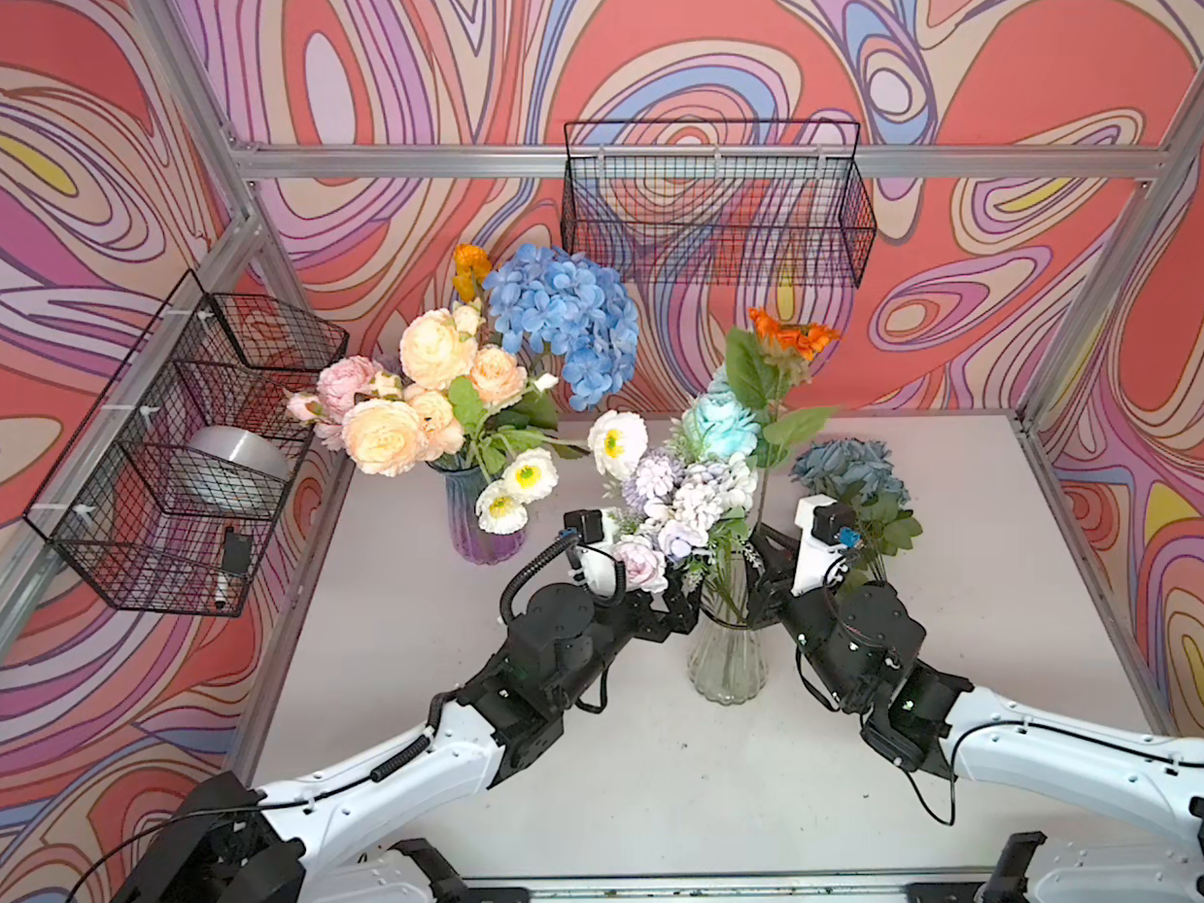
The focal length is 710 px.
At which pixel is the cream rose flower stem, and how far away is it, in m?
(437, 349), 0.695 m
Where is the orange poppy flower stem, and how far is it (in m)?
(470, 262), 0.812 m
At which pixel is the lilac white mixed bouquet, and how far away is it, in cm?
(682, 504), 63.9 cm
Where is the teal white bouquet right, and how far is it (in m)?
(862, 475), 1.014 m
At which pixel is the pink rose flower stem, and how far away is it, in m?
(337, 382), 0.707 m
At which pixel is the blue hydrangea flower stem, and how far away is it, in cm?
(570, 307), 71.8 cm
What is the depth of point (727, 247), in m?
1.05
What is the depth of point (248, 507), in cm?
76.1
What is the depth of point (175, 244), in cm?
83.5
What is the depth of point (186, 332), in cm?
78.7
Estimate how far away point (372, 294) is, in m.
1.09
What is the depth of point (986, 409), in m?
1.30
